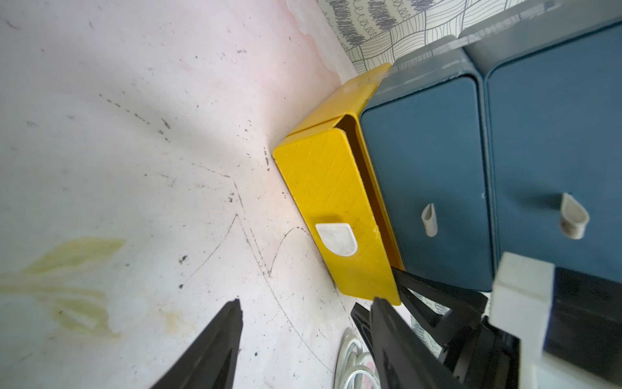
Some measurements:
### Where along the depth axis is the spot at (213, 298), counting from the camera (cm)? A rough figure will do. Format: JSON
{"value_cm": 14}

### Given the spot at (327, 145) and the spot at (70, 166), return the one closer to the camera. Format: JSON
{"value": "spot at (70, 166)"}

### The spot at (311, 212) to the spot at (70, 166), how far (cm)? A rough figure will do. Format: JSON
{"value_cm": 16}

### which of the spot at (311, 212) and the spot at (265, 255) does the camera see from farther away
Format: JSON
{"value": "spot at (311, 212)"}

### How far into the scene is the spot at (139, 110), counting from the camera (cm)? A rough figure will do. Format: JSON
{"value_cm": 12}

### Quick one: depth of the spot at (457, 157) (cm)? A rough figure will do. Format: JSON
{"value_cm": 15}

